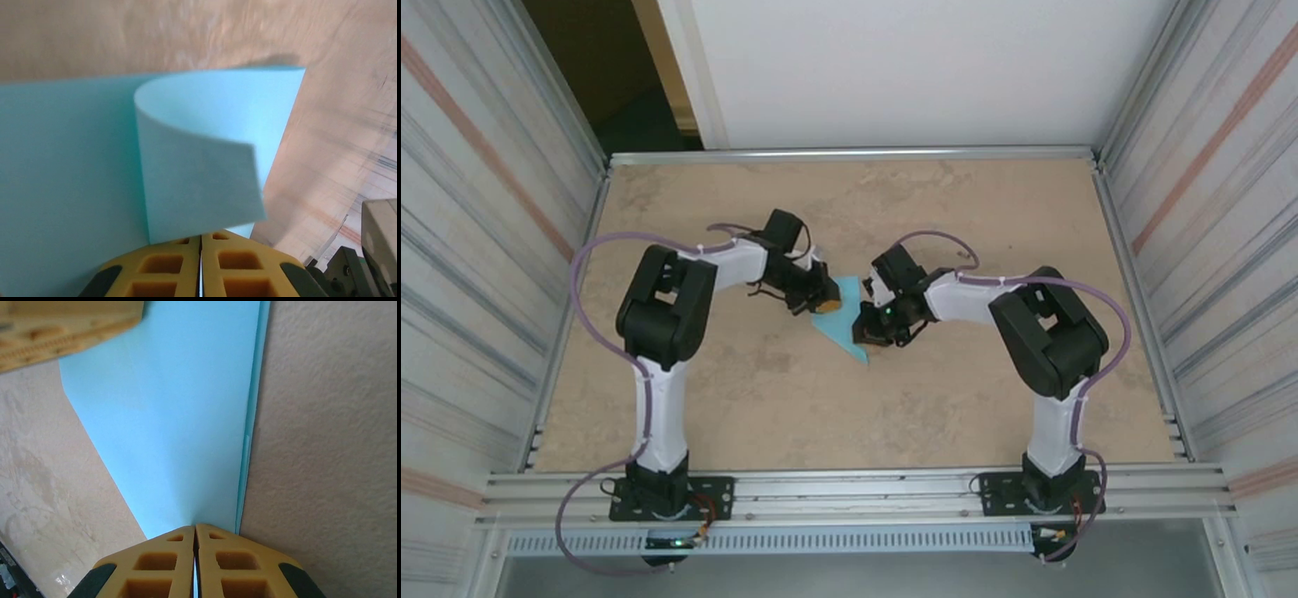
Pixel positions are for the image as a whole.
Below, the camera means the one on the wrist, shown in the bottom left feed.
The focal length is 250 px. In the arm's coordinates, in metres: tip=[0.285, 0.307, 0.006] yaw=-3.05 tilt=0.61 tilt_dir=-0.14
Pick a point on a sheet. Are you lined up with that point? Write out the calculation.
Sheet: pixel (173, 425)
Where the gripper would land, going straight down: (199, 535)
Error right in the image ~ -0.009 m
Error up in the image ~ 0.043 m
Image right, in the arm's axes = (cos(yaw), sin(yaw)) = (cos(-3.05), sin(-3.05)) = (-0.996, -0.091)
Image up, in the arm's axes = (-sin(yaw), cos(yaw)) = (0.091, -0.996)
Move = error right * image right + error up * image up = -0.009 * (-0.996, -0.091) + 0.043 * (0.091, -0.996) = (0.013, -0.042) m
Goal = tip + move = (0.285, 0.307) + (0.013, -0.042) = (0.298, 0.265) m
Length of the move = sqrt(0.013**2 + (-0.042)**2) = 0.044 m
Lined up (within 0.02 m)? 0.044 >= 0.02, so no
